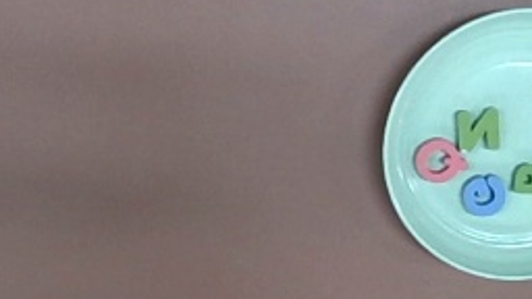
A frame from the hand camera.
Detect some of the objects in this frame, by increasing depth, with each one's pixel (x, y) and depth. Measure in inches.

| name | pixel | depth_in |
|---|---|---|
| green letter | [470, 131] | 23.1 |
| pink letter | [437, 158] | 23.3 |

